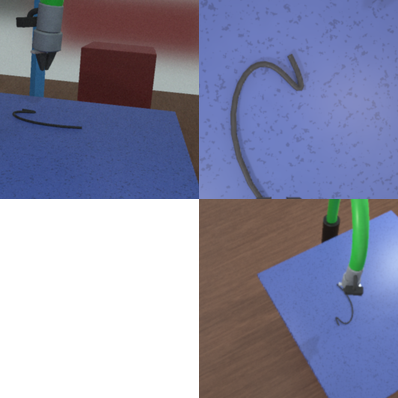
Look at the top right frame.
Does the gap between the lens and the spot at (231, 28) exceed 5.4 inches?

yes

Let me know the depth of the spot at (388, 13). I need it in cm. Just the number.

24.0

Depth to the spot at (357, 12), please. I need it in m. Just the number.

0.235

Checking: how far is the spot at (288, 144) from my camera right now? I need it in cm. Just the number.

22.3

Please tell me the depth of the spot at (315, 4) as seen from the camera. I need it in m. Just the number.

0.227

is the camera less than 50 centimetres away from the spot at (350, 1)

yes

